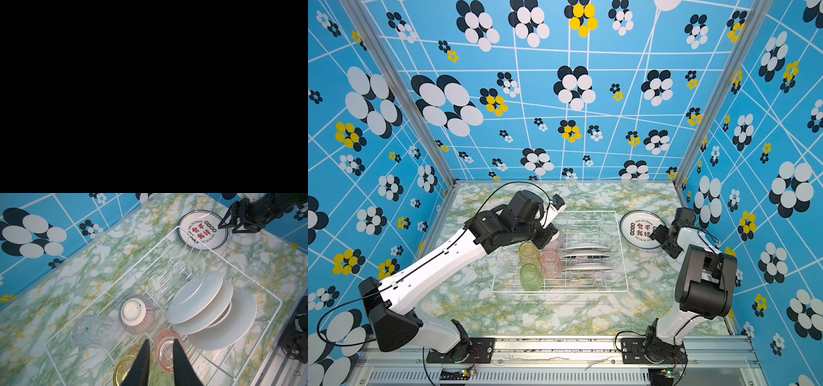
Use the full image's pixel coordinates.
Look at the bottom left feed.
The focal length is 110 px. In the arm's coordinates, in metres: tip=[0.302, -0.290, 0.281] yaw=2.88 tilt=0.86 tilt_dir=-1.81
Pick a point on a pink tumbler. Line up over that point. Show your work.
Pink tumbler: pixel (164, 351)
Spot straight below the gripper: (161, 336)
Gap right in the picture ~ 0.005 m
Gap up in the picture ~ -0.027 m
Picture right, in the arm's axes = (cos(yaw), sin(yaw)) = (cos(2.88), sin(2.88)) = (-0.966, 0.259)
Picture up, in the arm's axes = (-sin(yaw), cos(yaw)) = (-0.259, -0.966)
Move = gap right * picture right + gap up * picture up = 0.005 * (-0.966, 0.259) + (-0.027) * (-0.259, -0.966) = (0.002, 0.027) m
New position = tip + move = (0.302, -0.290) + (0.002, 0.027) = (0.304, -0.263) m
Length of the move = sqrt(0.002**2 + 0.027**2) = 0.027 m
Lined up to begin with (within 0.02 m)? 0.027 >= 0.02, so no
